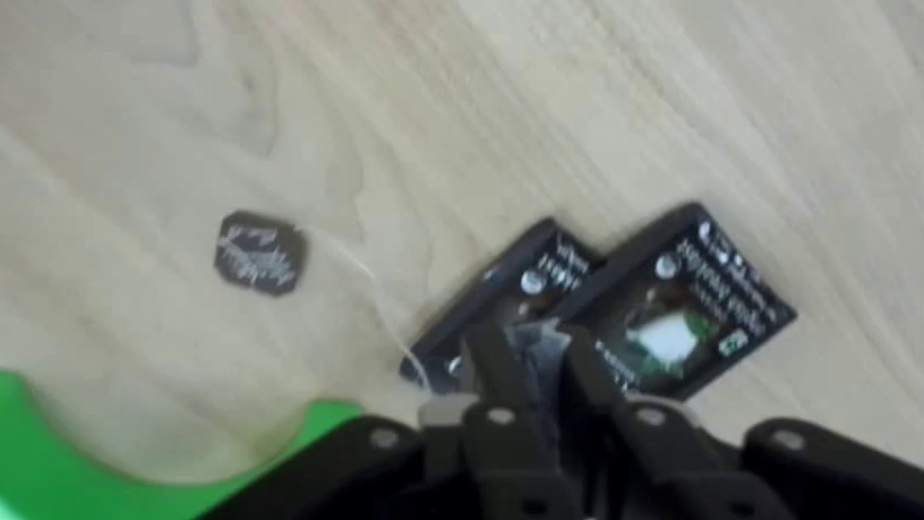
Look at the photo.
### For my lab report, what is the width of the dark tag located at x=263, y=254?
29 mm

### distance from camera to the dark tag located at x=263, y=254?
264 mm

